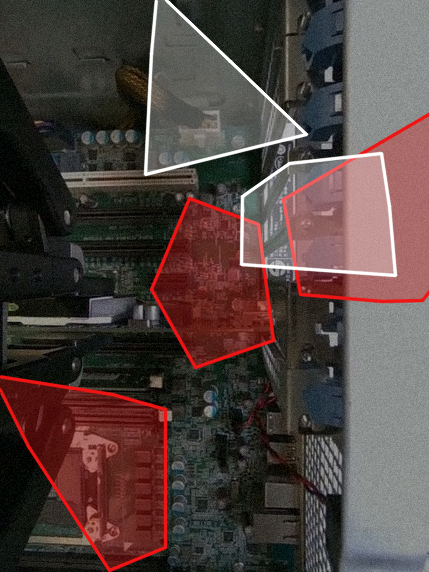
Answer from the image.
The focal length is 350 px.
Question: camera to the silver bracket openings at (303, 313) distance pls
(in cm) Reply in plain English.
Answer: The silver bracket openings at (303, 313) sit about 10.9 cm away.

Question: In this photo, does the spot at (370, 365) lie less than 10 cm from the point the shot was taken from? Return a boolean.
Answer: True

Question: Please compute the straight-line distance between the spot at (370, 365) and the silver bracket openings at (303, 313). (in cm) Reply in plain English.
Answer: 4.3 cm or so.

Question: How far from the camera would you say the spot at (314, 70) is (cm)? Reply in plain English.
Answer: It's 10.2 cm away.

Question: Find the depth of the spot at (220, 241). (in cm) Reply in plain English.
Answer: Looks like 21.9 cm.

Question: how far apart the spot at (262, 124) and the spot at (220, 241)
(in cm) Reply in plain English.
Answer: I get 7.1 cm.

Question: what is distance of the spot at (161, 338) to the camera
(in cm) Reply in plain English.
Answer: Approximately 22.0 cm.

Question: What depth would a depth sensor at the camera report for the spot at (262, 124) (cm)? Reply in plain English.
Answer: 19.5 cm or so.

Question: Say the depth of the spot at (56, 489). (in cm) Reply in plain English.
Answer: It's 22.8 cm away.

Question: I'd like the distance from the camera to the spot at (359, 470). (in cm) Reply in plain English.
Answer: About 6.7 cm.

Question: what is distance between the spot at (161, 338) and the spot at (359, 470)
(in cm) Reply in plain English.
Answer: Best guess: 16.4 cm.

